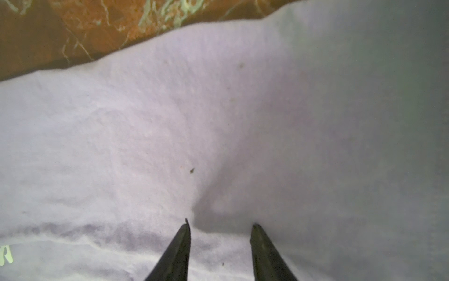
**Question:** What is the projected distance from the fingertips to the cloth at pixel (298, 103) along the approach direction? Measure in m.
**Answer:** Roughly 0.022 m ahead of the tips.

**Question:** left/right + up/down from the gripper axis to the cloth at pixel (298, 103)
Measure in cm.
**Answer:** Shift 4.4 cm to the right and 6.6 cm up.

